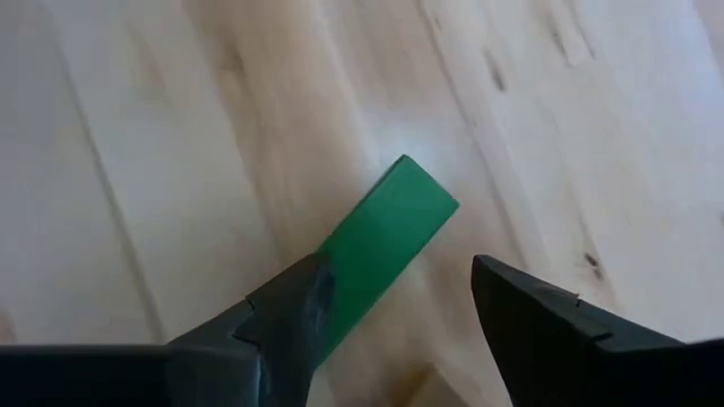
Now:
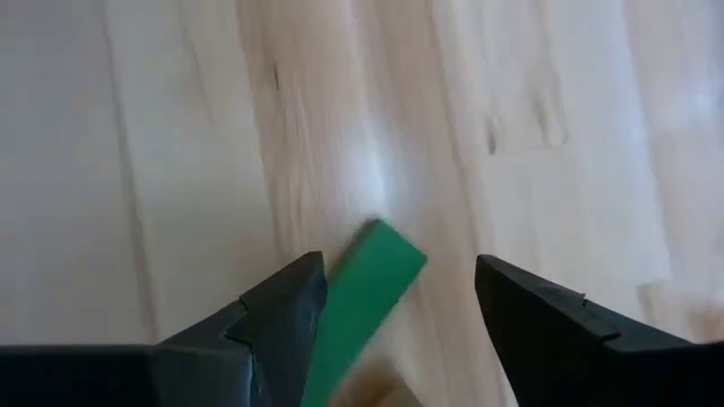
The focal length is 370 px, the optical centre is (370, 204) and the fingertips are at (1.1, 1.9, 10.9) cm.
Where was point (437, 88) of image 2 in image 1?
[421, 32]
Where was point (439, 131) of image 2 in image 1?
[432, 79]
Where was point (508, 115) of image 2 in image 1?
[513, 43]
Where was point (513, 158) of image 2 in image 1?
[526, 91]
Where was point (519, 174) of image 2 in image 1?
[539, 107]
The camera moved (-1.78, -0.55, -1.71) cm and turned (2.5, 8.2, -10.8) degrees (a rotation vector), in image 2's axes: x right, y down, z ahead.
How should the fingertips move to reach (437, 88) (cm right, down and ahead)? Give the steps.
Match in image 1: (421, 32)
Lens distortion: small
Corrected for the turn = (421, 32) rotated by (-2.5, -8.2, 10.8) degrees = (396, 61)
Disparity in x = 396 - 437 = -41 px
Pixels from centre = 396 - 370 = 26 px
Depth = (focal length * move right - pixels from centre * move ahead) / disparity = (370 * (-1.78) - 26 * (-1.71)) / (-41) = (-658.6 - (-44.46)) / (-41) = -614.14 / (-41) = 15.0 cm
Right of the camera = (x - centre x) * depth / focal length = (437 - 370) * 15.0 / 370 = 2.7 cm
Down from the camera = (y - centre y) * depth / focal length = (88 - 204) * 15.0 / 370 = -4.7 cm
Offset = (right, down, depth) - fingertips = (2.7, -4.7, 15.0) - (1.1, 1.9, 10.9) = (1.6, -6.6, 4.1) cm
Between the fingers? no
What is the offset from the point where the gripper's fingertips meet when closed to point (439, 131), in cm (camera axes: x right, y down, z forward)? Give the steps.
Match in image 1: (432, 79)
Lens distortion: small
Corrected for the turn = (432, 79) rotated by (-2.5, -8.2, 10.8) degrees = (398, 107)
Disparity in x = 398 - 439 = -41 px
Pixels from centre = 398 - 370 = 28 px
Depth = (focal length * move right - pixels from centre * move ahead) / disparity = (370 * (-1.78) - 28 * (-1.71)) / (-41) = (-658.6 - (-47.88)) / (-41) = -610.72 / (-41) = 14.9 cm
Right of the camera = (x - centre x) * depth / focal length = (439 - 370) * 14.9 / 370 = 2.8 cm
Down from the camera = (y - centre y) * depth / focal length = (131 - 204) * 14.9 / 370 = -2.9 cm
Offset = (right, down, depth) - fingertips = (2.8, -2.9, 14.9) - (1.1, 1.9, 10.9) = (1.7, -4.8, 4.0) cm
Between the fingers? no
